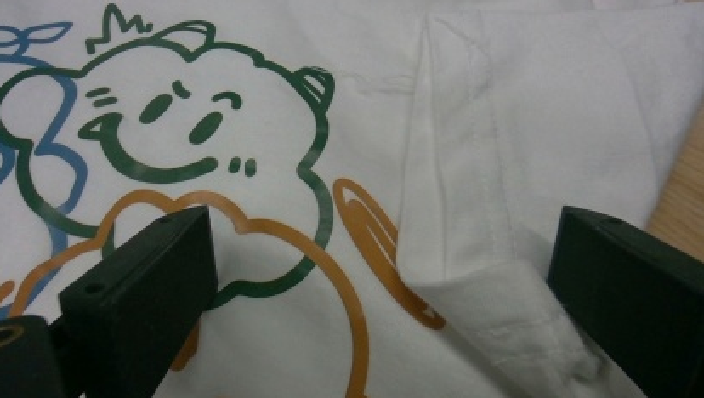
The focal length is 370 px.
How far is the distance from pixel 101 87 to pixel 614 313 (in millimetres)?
185

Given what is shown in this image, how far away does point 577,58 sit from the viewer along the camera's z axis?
0.138 metres

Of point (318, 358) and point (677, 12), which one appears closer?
point (318, 358)

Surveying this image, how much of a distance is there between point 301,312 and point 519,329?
51 millimetres

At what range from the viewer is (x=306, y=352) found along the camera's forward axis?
0.091 metres

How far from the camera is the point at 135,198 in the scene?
4.56 inches

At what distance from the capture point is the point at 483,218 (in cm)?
9.8

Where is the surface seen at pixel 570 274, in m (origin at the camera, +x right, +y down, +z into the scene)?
(0.050, 0.017, 0.084)

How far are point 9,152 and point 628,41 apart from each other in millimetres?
234

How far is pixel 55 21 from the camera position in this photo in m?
0.167

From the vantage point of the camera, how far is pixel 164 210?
111 millimetres

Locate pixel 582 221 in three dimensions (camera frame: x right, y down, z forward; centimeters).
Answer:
(5.0, 0.5, 8.0)

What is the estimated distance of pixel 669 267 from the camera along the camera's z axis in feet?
0.209

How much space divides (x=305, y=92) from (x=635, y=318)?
0.386ft

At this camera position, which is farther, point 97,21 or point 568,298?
point 97,21

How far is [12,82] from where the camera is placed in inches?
5.92

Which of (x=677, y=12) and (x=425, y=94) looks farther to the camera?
(x=677, y=12)
